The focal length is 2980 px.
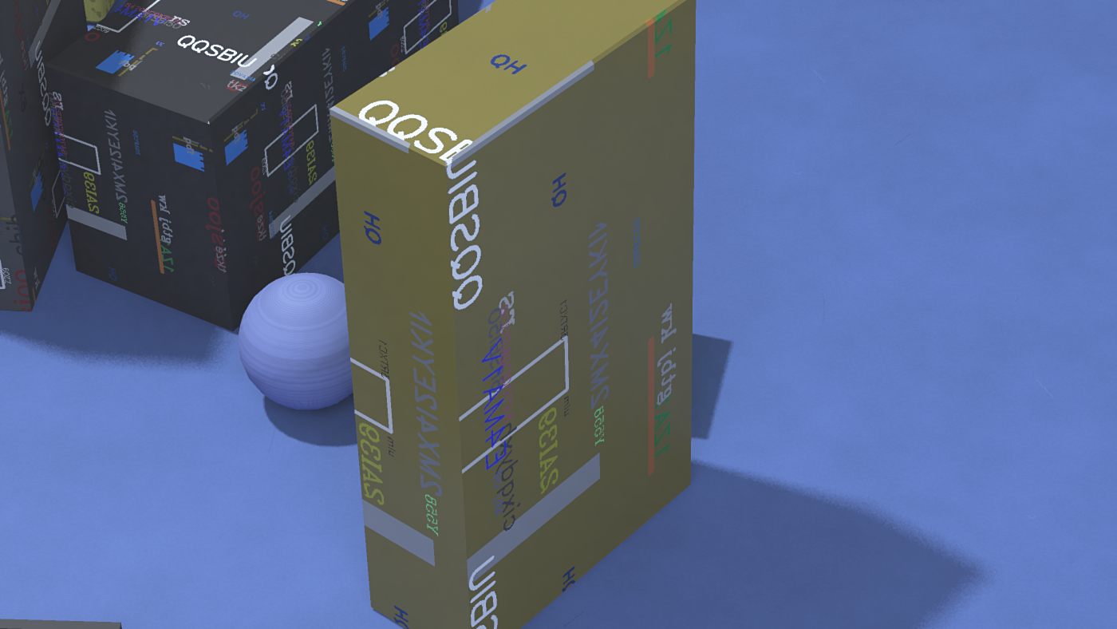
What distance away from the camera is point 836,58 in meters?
1.009

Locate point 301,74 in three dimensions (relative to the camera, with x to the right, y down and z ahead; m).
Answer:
(-0.076, -0.072, 0.888)

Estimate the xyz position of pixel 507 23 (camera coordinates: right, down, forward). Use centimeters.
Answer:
(-1.2, -7.1, 72.9)

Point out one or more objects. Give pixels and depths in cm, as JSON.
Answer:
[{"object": "ball", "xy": [298, 342], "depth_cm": 84.6}]

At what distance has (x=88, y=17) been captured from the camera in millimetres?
1032

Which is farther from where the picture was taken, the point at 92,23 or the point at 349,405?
the point at 92,23

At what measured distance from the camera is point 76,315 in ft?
2.982

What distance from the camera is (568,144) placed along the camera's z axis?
72.2 cm

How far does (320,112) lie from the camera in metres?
0.904

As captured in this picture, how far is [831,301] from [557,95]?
0.220 m

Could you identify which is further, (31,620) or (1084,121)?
(1084,121)

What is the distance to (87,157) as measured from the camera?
2.921ft

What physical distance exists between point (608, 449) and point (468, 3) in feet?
0.938

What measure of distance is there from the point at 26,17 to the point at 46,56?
0.026 meters

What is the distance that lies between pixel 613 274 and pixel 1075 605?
159mm

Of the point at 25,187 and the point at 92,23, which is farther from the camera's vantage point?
the point at 92,23

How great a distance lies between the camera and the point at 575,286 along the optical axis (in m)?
0.751

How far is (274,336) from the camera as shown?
84.8 cm
